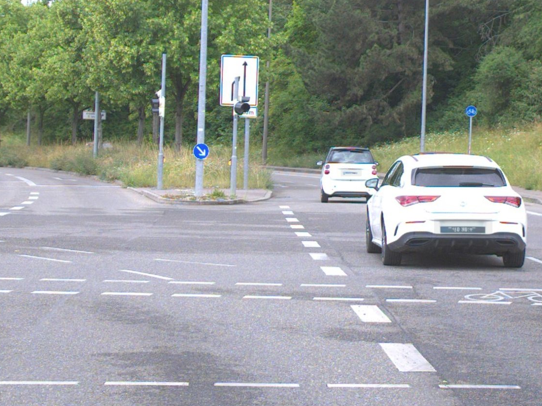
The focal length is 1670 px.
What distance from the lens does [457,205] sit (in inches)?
786

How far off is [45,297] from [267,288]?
262 centimetres

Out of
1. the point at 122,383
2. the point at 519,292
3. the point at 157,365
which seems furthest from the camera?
the point at 519,292

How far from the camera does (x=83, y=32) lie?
7803 centimetres

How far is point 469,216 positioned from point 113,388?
10.3m

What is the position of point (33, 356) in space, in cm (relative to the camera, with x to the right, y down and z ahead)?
(-164, 105, 1150)

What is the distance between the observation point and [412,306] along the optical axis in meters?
15.6

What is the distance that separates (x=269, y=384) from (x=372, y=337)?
272cm

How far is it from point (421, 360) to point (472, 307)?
4.13m

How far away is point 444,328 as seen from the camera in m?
13.7

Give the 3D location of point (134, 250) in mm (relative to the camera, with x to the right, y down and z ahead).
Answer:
(-1932, 674, 23567)

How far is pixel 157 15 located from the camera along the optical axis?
61.6 meters

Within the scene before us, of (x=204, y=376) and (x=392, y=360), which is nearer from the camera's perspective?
(x=204, y=376)

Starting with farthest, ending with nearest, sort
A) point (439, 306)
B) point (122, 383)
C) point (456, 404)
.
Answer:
point (439, 306), point (122, 383), point (456, 404)

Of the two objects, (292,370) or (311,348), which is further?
(311,348)

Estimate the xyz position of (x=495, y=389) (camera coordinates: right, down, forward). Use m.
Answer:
(1.39, 1.15, 10.34)

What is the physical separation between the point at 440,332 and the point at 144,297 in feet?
12.4

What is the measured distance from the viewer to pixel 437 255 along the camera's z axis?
67.8 feet

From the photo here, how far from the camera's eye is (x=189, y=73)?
63.5m

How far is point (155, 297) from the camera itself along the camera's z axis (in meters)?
16.1

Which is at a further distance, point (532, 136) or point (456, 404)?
point (532, 136)

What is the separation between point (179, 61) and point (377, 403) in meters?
42.9

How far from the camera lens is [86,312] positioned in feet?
47.2
